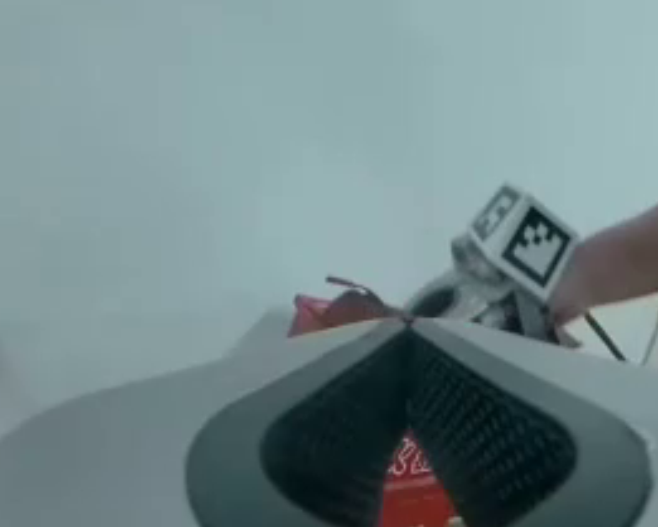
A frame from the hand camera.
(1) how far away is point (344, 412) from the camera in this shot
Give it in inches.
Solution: 3.7 inches.
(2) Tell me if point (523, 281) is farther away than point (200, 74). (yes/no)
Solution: No.
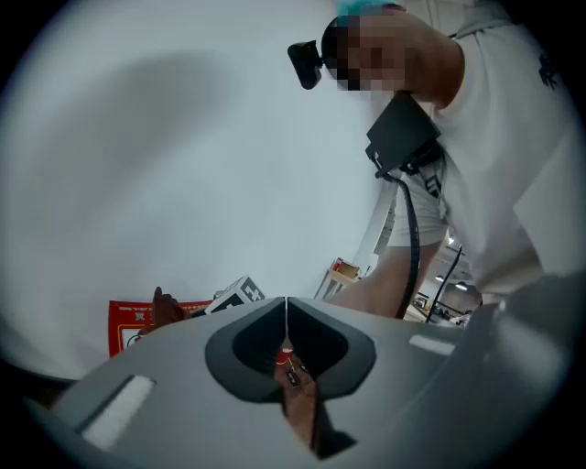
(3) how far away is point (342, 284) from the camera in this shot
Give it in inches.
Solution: 40.2 inches.
